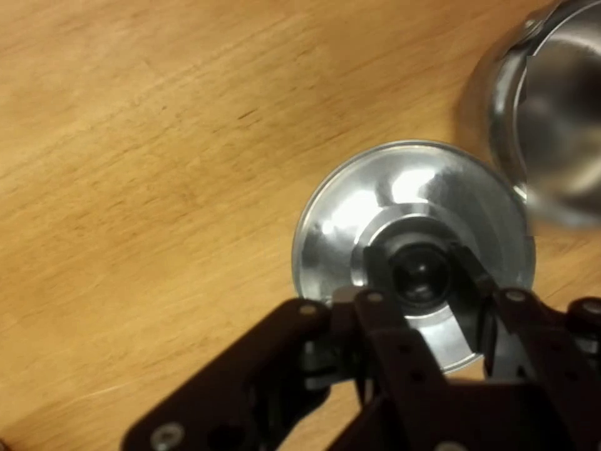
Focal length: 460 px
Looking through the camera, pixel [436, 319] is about 17.4 centimetres away.
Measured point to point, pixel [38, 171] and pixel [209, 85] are 11.6 centimetres apart.
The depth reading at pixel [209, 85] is 27.4 centimetres.
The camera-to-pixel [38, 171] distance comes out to 29.1 centimetres.
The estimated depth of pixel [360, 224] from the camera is 17.5 centimetres.
